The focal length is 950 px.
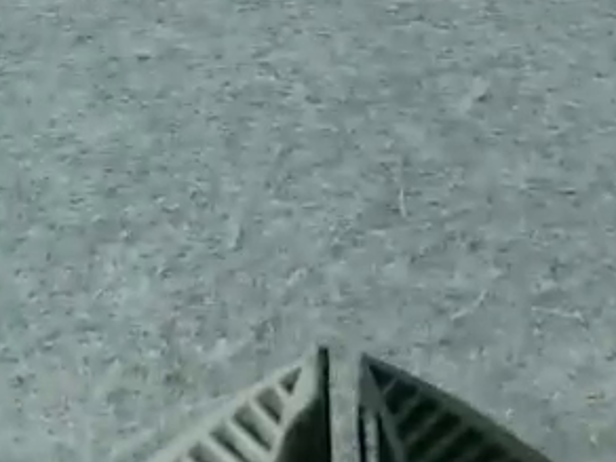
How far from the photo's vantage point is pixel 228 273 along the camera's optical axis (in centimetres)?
34.7

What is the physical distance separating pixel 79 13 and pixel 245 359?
9.32 inches

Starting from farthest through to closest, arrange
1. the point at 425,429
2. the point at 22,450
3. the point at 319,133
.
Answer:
the point at 319,133 → the point at 22,450 → the point at 425,429

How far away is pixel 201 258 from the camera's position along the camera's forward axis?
35.2 centimetres

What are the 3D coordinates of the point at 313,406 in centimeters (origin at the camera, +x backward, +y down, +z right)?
(-12.1, 2.2, 0.1)

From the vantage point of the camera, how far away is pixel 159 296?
0.339m

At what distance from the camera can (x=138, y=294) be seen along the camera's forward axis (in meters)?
0.341

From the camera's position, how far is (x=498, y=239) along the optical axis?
0.354m

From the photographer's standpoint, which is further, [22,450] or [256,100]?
[256,100]

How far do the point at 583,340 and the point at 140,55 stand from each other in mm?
246

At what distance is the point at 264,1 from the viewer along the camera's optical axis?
19.10 inches

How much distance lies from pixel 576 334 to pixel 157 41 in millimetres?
248

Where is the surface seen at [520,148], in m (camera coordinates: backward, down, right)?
(-0.394, -0.035, 0.089)

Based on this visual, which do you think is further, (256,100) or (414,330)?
(256,100)

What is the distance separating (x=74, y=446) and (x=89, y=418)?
0.010m

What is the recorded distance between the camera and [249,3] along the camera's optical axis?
483 mm

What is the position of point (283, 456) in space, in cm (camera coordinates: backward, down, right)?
(-10.8, 2.5, -0.3)

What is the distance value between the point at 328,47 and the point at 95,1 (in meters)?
0.121

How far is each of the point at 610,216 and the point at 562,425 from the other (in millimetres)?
104

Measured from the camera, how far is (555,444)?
287 mm

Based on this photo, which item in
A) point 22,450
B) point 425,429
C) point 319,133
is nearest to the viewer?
point 425,429

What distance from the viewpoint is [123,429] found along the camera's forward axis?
0.984 feet

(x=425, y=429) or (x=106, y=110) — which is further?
(x=106, y=110)
